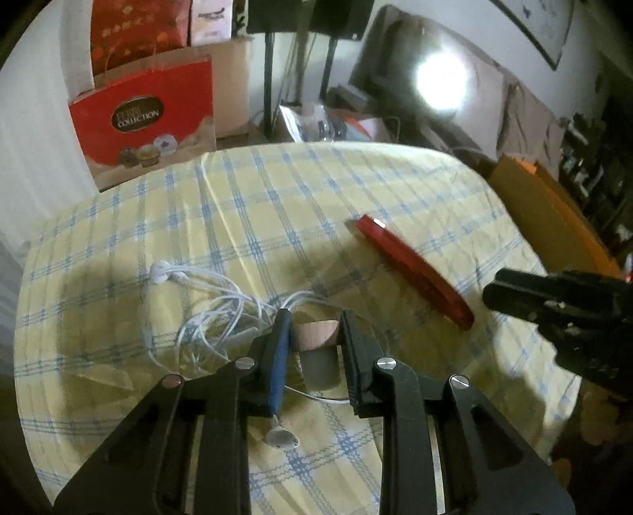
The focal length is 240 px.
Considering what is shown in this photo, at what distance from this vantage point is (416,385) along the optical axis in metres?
0.07

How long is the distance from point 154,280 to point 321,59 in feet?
3.27

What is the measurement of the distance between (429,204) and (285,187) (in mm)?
147

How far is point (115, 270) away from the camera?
137mm

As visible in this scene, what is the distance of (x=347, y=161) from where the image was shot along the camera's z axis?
0.25m

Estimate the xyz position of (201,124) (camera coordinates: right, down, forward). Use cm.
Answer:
(-23.5, -27.0, 41.4)

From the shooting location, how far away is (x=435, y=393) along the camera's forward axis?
0.07 meters

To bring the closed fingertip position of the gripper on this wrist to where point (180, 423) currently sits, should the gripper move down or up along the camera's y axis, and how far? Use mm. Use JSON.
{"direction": "down", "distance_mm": 17}

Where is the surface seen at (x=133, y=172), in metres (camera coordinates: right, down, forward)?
(-0.403, -0.183, 0.411)

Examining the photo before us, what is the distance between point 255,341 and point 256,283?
61 mm

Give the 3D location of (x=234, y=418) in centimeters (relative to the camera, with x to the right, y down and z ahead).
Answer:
(-2.2, 4.4, 5.3)

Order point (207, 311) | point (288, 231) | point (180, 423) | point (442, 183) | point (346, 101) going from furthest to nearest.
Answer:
point (346, 101)
point (442, 183)
point (288, 231)
point (207, 311)
point (180, 423)

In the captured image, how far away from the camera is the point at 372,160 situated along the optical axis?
10.21 inches

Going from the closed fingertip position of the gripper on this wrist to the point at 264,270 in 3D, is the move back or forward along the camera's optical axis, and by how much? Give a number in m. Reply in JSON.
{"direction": "forward", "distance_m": 0.029}

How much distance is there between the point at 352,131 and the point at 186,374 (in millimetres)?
633

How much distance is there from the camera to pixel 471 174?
0.30m

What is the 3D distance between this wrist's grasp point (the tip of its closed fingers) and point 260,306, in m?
0.04

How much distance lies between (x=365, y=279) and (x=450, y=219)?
13.4 cm

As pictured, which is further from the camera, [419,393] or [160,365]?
[160,365]

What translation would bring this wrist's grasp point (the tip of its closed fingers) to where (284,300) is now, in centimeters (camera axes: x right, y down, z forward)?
(-1.8, -0.7, 2.0)

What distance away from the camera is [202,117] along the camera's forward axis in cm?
40.2

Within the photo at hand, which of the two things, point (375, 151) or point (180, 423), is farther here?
point (375, 151)

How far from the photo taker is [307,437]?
0.338 ft

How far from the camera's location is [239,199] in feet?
0.63

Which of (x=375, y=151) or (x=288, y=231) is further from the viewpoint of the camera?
(x=375, y=151)

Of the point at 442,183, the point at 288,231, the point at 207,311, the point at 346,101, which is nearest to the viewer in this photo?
the point at 207,311

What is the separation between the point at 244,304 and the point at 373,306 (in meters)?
0.08
